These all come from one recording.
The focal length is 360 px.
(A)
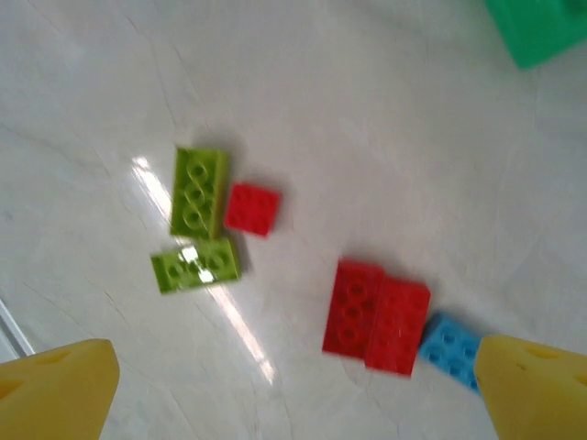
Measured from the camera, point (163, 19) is 25.4 cm away.
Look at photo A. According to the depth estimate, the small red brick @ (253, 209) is 24.5 cm from the camera.
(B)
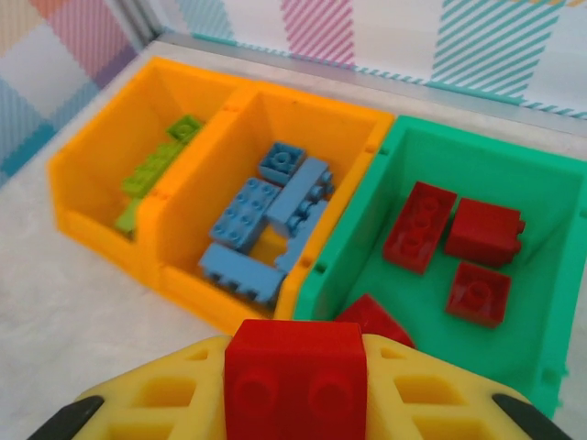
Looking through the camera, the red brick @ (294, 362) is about 6.7 cm away.
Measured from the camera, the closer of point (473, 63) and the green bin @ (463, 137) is the green bin @ (463, 137).
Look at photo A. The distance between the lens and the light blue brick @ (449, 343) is 23.5 cm.
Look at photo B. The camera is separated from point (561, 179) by 20.4 cm.
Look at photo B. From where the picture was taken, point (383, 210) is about 26.0 cm away.
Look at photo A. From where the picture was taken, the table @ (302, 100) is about 24.8 cm away.
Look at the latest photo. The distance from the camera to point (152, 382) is 6.7 cm.
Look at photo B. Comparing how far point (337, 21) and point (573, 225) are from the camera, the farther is point (337, 21).
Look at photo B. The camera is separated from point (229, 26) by 46.6 cm.
